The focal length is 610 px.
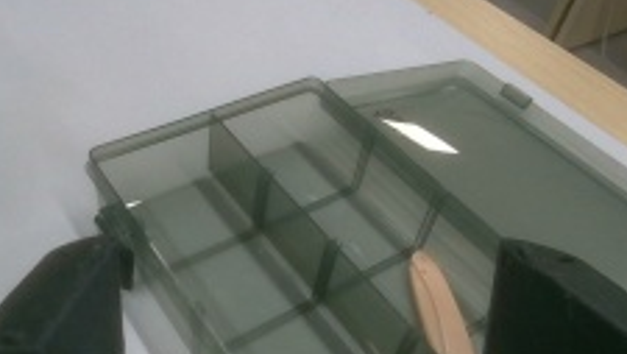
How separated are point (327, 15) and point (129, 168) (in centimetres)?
23.7

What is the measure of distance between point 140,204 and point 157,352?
84mm

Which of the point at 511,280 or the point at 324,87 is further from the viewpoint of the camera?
the point at 324,87

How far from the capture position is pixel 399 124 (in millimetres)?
370

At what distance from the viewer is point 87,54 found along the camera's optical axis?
15.15 inches

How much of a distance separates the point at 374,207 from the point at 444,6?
274 millimetres

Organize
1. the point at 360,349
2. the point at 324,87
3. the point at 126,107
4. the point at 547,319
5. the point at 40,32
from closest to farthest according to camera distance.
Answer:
the point at 547,319 < the point at 360,349 < the point at 324,87 < the point at 126,107 < the point at 40,32

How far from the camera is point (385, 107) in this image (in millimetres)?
378

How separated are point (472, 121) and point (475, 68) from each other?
0.049 m

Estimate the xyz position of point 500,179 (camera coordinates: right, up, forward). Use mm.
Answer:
(103, -2, 352)

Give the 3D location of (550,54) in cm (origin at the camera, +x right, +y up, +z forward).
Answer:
(18.4, 9.5, 50.8)

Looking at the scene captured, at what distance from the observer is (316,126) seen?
0.347 m

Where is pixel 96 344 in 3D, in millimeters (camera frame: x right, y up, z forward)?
(-30, -23, 80)

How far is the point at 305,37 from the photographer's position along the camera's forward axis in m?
0.439

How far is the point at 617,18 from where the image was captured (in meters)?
1.773

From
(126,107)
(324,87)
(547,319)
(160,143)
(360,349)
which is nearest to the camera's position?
(547,319)

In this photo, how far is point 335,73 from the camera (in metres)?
0.413

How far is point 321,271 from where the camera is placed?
260mm

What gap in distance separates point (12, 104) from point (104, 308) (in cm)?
29.9

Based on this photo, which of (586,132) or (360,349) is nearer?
(360,349)

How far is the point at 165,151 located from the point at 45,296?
22.2 cm

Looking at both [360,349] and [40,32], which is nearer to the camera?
[360,349]

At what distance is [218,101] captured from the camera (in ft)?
1.224
